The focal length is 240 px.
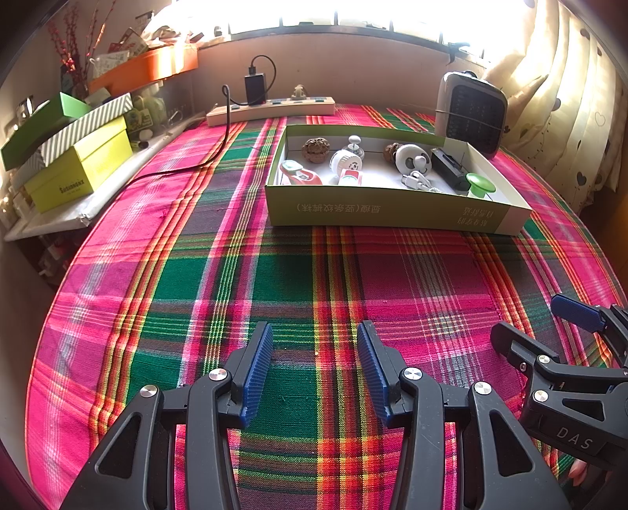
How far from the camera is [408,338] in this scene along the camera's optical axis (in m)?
0.123

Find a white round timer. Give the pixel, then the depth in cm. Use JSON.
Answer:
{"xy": [345, 163], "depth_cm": 20.4}

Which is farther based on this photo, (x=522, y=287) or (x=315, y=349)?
(x=522, y=287)

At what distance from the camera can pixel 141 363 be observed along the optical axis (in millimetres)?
110

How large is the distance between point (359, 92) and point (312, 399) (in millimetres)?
648

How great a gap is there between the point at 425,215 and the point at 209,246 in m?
0.165

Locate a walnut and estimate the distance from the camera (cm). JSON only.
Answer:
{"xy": [315, 149], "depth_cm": 22.6}

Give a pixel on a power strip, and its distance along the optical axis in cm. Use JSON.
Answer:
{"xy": [271, 110], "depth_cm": 38.2}

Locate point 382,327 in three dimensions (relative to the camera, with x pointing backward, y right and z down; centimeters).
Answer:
(-12.8, 3.8, 3.4)

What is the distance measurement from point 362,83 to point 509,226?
1.730 feet

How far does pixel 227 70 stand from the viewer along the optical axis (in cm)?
44.0

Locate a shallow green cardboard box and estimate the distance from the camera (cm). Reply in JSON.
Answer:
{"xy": [393, 212], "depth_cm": 16.7}

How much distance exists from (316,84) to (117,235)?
1.840ft

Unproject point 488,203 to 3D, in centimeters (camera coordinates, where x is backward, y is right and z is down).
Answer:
(-15.2, 13.9, -5.1)

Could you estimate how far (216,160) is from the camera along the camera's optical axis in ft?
0.876

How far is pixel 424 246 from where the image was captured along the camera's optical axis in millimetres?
168

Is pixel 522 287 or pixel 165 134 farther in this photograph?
pixel 165 134

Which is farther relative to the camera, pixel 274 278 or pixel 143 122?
pixel 143 122

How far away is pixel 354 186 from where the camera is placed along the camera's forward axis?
0.499 ft

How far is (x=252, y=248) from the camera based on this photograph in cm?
16.8

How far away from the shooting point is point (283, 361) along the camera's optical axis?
117mm
